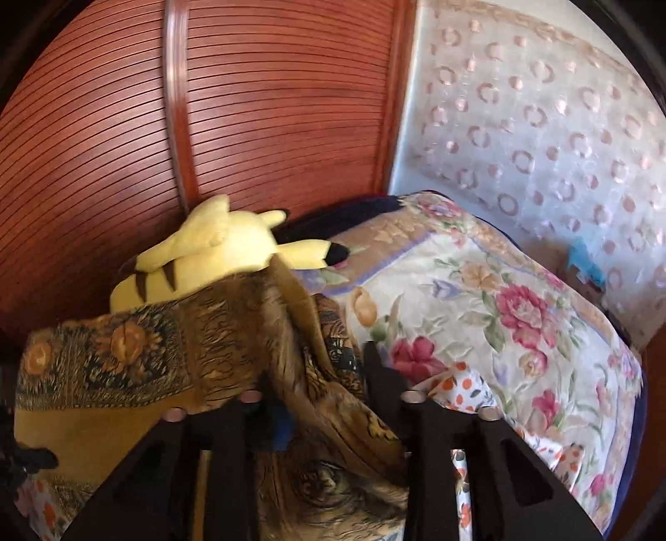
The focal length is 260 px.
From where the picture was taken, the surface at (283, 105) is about 52.0 cm away.
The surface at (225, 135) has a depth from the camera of 48.0 cm.
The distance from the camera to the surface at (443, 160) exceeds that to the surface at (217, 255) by 106.6 cm.
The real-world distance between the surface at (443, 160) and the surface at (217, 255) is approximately 168.3 cm.
